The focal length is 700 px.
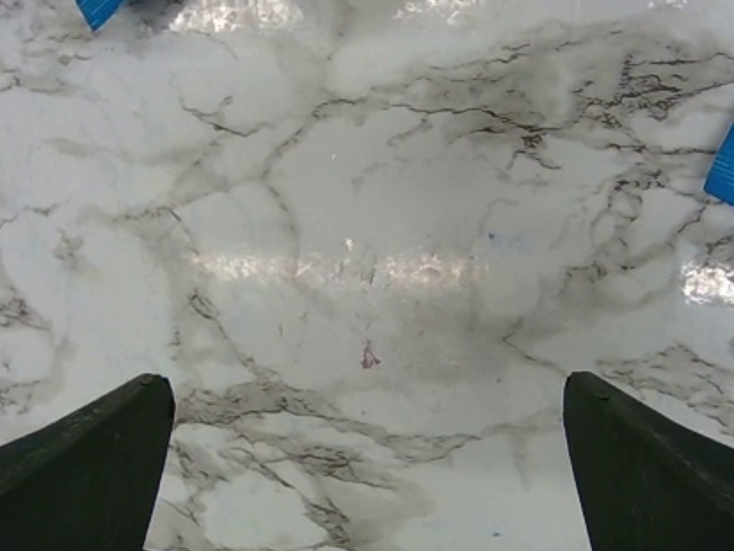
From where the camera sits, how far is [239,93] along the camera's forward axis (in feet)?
0.791

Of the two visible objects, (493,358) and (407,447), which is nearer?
(493,358)

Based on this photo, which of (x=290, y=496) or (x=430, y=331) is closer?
(x=430, y=331)

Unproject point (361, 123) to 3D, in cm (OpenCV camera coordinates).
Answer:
(-0.2, -4.9, 23.0)

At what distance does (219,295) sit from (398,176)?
3.36 inches

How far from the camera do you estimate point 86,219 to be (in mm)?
276

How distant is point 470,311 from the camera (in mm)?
237

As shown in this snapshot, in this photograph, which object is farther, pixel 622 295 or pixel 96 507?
pixel 622 295

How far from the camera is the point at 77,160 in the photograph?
270 millimetres

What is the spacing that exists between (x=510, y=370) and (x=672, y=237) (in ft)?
0.225

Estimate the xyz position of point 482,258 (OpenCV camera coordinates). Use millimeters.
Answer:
(38, -5, 230)

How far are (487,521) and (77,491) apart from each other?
0.187 meters

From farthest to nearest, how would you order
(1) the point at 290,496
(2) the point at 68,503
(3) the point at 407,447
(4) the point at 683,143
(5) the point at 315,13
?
(1) the point at 290,496, (3) the point at 407,447, (5) the point at 315,13, (4) the point at 683,143, (2) the point at 68,503

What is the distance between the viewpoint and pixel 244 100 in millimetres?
241

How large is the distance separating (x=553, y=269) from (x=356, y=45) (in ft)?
0.312

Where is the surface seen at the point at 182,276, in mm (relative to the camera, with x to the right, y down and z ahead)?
(-71, 1, 270)

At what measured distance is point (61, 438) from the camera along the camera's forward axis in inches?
4.19

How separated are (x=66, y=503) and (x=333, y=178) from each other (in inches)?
6.13

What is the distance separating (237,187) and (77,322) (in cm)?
9.9

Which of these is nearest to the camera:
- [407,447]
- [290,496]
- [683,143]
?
[683,143]

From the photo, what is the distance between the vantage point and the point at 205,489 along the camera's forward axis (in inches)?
11.72

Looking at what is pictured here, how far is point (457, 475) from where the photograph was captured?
0.256m

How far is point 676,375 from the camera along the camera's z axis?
0.220 meters
